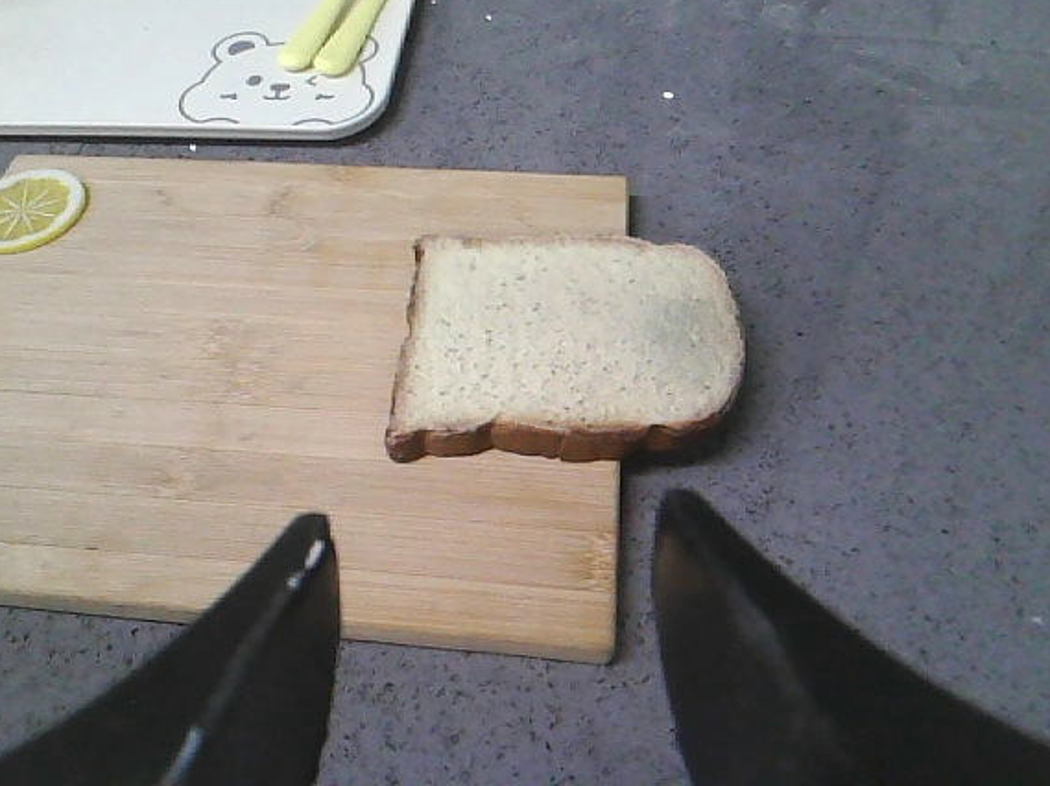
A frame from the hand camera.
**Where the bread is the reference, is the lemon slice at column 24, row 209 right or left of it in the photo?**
Left

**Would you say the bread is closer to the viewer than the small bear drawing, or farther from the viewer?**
Closer

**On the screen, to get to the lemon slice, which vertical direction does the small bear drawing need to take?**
Down

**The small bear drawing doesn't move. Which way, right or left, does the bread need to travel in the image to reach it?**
Left

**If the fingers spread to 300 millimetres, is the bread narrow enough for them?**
Yes

